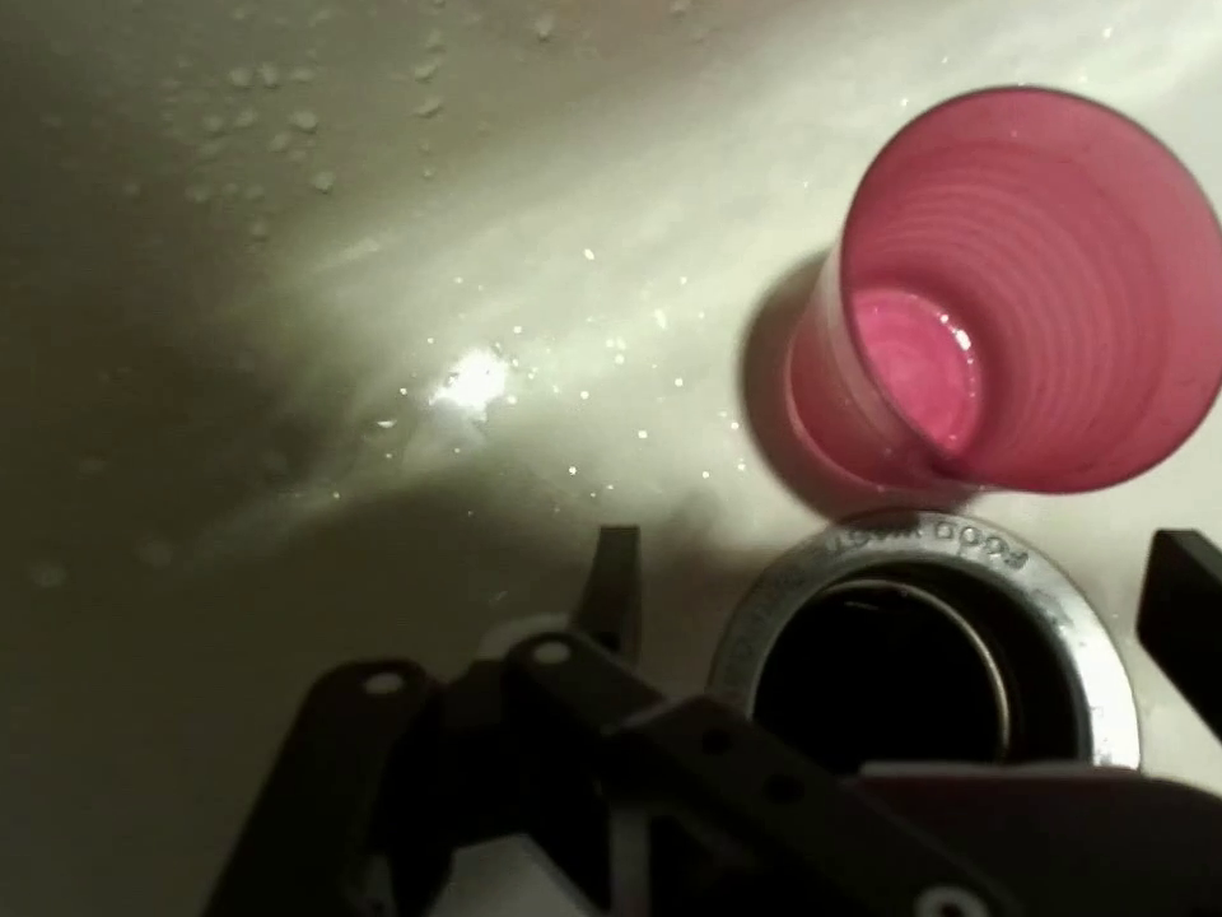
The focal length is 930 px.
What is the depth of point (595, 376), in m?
0.236
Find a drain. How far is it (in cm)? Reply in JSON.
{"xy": [914, 647], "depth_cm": 23.7}
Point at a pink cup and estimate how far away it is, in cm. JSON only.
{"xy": [1016, 333], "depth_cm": 23.8}
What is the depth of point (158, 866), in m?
0.200
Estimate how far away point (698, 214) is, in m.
0.248
